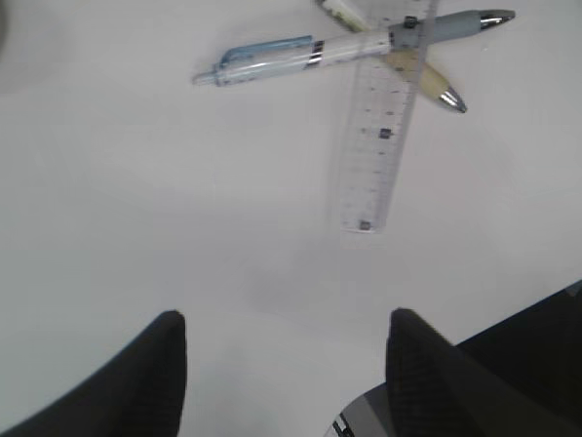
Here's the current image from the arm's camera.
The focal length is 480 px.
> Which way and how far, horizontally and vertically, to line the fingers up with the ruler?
Right 1.9 inches, up 1.7 inches
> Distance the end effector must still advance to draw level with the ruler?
5.7 inches
